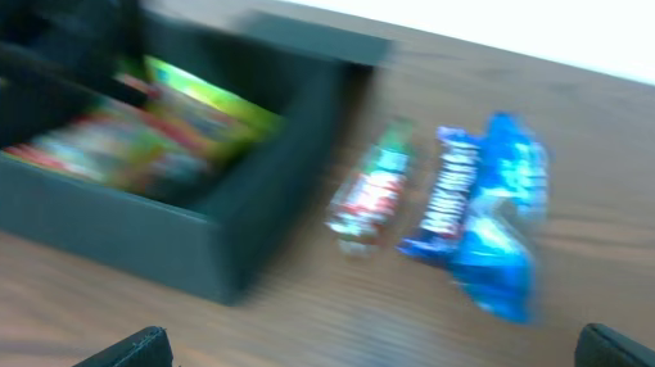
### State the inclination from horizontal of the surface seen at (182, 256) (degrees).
88

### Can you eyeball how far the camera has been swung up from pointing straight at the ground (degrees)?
47

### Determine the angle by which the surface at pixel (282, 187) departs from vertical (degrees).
4

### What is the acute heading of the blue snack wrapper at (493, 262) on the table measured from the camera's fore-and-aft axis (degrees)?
22

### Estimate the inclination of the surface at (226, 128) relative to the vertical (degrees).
77

